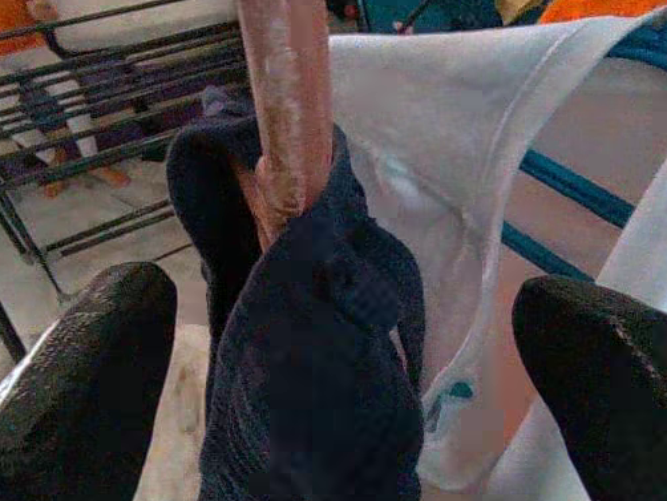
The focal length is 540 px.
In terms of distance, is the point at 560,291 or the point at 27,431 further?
the point at 560,291

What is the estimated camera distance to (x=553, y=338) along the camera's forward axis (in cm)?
8.8

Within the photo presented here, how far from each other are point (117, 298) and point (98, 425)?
0.02 metres

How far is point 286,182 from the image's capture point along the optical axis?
0.295ft

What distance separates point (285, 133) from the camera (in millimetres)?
85

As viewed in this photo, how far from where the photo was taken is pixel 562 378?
87 millimetres

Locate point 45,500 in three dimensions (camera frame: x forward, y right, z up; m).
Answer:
(0.057, -0.031, -0.027)

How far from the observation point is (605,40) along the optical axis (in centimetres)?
14.9

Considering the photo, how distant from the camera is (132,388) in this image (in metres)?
0.08

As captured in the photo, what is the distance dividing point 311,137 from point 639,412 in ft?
0.20

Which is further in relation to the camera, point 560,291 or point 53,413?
point 560,291

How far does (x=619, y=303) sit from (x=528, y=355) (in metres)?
0.02

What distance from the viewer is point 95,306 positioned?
0.252ft

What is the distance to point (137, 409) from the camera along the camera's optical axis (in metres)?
0.08

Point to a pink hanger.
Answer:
[287,75]

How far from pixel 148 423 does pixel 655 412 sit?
72 millimetres

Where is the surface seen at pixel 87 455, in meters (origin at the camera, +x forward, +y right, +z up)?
(0.063, -0.029, -0.024)
